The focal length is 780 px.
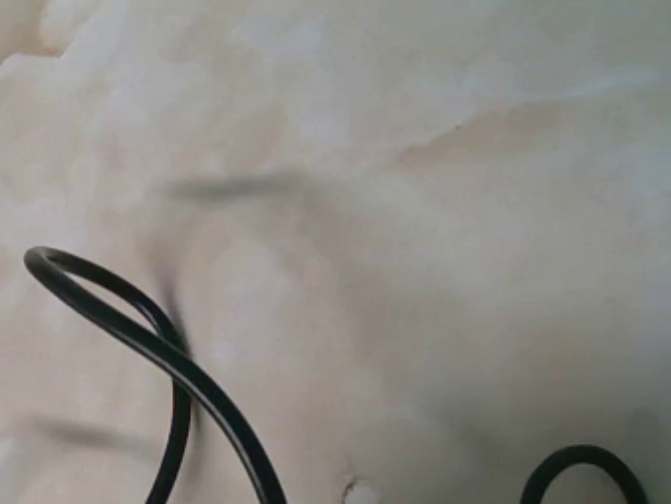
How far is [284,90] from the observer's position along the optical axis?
11.5 cm

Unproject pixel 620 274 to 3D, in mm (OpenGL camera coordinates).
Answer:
(30, -3, -83)

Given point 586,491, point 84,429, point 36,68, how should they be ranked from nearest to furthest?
point 586,491 < point 84,429 < point 36,68

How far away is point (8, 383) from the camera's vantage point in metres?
0.137

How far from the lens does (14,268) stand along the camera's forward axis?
0.143m

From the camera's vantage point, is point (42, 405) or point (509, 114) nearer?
point (509, 114)

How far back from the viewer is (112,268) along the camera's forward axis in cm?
12.8

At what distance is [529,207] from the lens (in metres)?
0.091

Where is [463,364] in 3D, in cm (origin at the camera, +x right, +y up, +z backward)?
(1.5, -1.3, -9.0)

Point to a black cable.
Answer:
[276,499]

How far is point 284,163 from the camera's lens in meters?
0.112

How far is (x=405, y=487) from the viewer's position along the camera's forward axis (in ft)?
0.297

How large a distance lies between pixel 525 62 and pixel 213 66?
0.168ft

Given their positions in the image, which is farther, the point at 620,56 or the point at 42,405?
the point at 42,405

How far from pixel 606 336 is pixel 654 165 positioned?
0.73 inches

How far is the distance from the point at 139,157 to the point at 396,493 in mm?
71

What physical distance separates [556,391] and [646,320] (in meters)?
0.012

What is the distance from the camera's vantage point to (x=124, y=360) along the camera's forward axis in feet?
0.400
